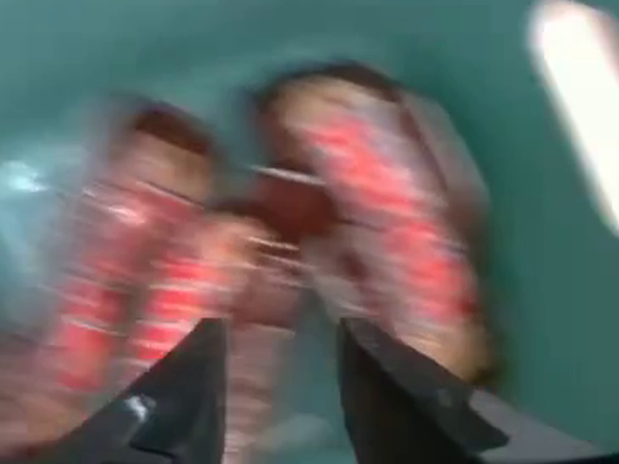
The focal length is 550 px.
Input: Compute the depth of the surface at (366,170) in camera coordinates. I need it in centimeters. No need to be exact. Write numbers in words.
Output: fourteen centimetres
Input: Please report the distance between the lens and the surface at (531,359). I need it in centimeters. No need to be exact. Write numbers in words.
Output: fourteen centimetres
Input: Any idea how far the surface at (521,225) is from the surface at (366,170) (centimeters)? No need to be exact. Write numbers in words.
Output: four centimetres
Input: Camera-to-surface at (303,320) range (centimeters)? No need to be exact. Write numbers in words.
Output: fourteen centimetres
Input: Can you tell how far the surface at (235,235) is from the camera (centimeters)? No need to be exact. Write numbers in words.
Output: thirteen centimetres
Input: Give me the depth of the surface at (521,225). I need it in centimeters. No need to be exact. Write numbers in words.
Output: thirteen centimetres
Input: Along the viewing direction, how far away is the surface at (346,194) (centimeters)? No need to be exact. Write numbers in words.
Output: fourteen centimetres
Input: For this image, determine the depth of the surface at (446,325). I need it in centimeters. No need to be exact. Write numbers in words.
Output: fourteen centimetres
